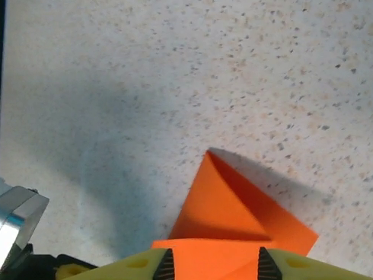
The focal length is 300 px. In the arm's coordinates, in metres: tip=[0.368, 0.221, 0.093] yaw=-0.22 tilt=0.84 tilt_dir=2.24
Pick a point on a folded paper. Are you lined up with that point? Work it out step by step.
Folded paper: pixel (226, 203)
Spot straight below the gripper: (323, 219)
Gap right in the picture ~ -0.061 m
Gap up in the picture ~ 0.004 m
Picture right, in the arm's axes = (cos(yaw), sin(yaw)) = (cos(-0.22), sin(-0.22)) = (0.976, -0.218)
Picture up, in the arm's axes = (-sin(yaw), cos(yaw)) = (0.218, 0.976)
Move = gap right * picture right + gap up * picture up = -0.061 * (0.976, -0.218) + 0.004 * (0.218, 0.976) = (-0.059, 0.017) m
Target = tip + move = (0.368, 0.221) + (-0.059, 0.017) = (0.309, 0.238) m
Length of the move = sqrt((-0.059)**2 + 0.017**2) = 0.061 m
Lined up (within 0.02 m)? 0.061 >= 0.02, so no
